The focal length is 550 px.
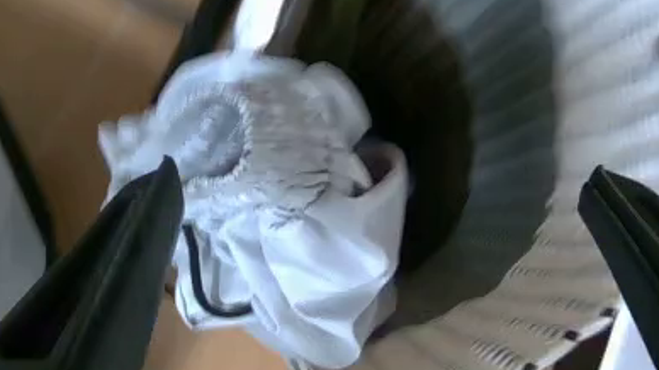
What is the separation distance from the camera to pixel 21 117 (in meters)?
0.645

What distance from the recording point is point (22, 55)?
0.647m

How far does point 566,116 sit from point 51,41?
0.571 metres

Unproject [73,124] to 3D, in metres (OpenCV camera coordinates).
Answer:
(-0.300, -0.070, 0.659)

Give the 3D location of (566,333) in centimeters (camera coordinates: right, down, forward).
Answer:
(15.2, 9.5, 34.4)

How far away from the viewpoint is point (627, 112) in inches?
16.65

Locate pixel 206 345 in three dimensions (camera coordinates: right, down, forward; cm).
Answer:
(-15.4, 20.2, 68.7)

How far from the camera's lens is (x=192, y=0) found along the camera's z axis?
703 millimetres

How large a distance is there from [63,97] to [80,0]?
0.118m

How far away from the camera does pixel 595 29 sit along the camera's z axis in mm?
466

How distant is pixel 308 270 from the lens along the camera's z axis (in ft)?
0.857

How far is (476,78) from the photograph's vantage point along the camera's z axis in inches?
24.89

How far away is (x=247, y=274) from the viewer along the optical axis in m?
0.262

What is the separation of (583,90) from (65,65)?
564mm

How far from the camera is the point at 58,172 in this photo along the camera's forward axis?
649mm

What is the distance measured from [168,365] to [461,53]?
20.37 inches
